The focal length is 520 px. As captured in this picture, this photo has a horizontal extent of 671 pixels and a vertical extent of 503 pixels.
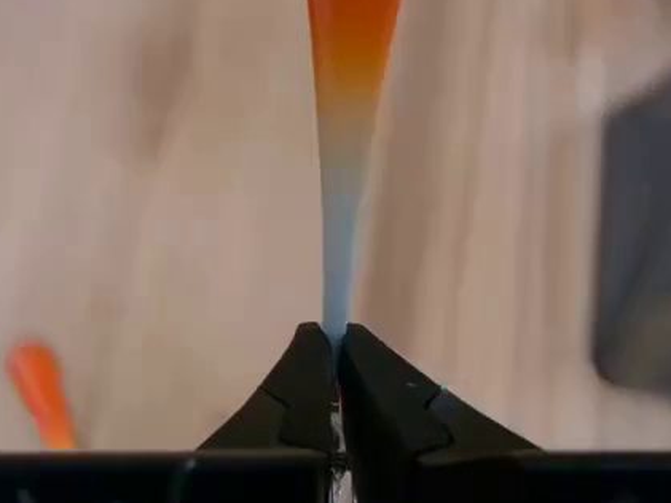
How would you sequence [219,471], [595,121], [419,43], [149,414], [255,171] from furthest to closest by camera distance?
[595,121] > [419,43] > [255,171] > [149,414] > [219,471]

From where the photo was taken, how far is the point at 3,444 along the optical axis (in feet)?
0.632

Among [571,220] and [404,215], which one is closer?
[404,215]

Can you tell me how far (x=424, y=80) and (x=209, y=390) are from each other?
201mm

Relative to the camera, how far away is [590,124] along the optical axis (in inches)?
12.94

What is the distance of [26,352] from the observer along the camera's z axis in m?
0.200

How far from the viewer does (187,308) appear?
227 millimetres

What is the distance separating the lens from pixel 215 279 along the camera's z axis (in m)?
0.233

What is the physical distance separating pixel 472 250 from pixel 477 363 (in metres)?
0.059

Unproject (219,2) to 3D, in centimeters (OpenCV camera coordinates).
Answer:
(-6.0, -12.7, 26.0)

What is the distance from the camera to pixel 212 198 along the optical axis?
24.0cm

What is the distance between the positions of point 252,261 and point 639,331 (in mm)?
209

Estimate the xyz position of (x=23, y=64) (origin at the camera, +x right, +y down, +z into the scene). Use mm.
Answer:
(-140, -84, 221)

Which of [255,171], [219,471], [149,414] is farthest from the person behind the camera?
[255,171]

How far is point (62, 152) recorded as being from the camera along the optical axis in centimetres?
22.0

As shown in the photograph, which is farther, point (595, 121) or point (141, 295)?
point (595, 121)

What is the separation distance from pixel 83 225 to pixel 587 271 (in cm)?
26.9

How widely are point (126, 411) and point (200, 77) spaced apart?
159mm

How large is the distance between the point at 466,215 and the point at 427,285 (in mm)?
46

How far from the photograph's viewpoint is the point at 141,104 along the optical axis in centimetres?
23.6

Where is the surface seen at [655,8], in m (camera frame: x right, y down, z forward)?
(0.216, -0.165, 0.368)

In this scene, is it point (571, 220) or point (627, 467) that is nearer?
point (627, 467)

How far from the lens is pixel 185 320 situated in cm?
22.5
